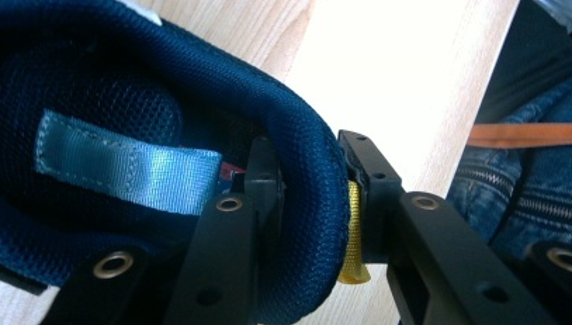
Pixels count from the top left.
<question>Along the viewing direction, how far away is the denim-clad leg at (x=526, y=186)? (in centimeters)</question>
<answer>20.7 centimetres</answer>
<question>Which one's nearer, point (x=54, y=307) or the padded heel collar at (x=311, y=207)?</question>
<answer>point (x=54, y=307)</answer>
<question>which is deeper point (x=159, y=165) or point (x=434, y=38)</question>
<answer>point (x=434, y=38)</answer>
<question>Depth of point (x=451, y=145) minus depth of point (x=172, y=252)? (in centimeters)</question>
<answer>11.3 centimetres</answer>
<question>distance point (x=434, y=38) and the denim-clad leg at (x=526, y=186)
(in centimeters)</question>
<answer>12.2 centimetres</answer>
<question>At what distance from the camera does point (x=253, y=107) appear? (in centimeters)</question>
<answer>9.3 centimetres</answer>
